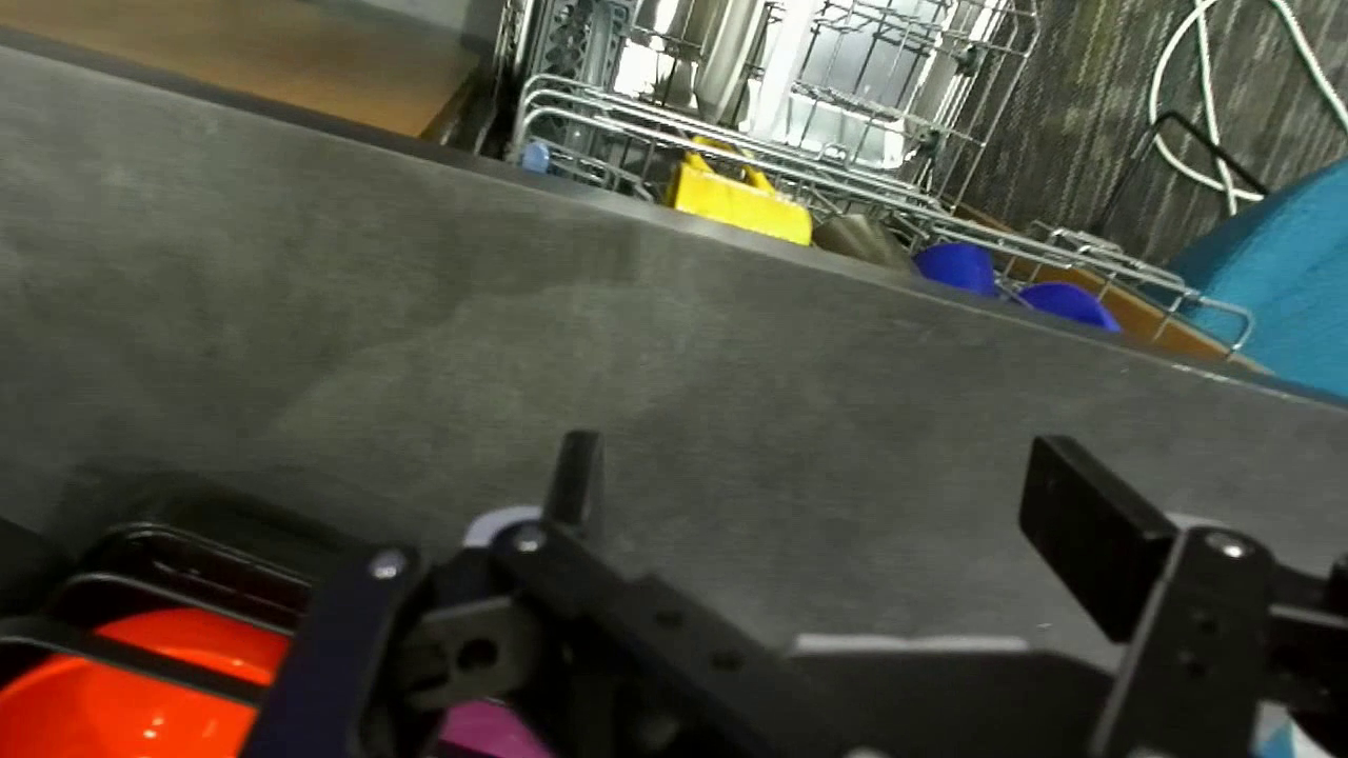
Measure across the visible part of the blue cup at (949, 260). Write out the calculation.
Physical size: about 6.0 cm
Edge pixels: (921, 252), (994, 275)
Apparent size = sqrt((994 - 921)^2 + (275 - 252)^2) = 77 px
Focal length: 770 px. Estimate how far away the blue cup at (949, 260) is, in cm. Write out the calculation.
Depth = focal length * physical size / apparent size = 770 * 6.0 / 77 = 60.0 cm
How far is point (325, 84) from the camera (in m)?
0.545
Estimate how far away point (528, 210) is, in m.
0.336
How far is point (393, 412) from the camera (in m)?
0.368
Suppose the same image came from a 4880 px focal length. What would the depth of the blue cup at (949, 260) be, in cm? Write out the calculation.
Depth = focal length * physical size / apparent size = 4880 * 6.0 / 77 = 380.3 cm
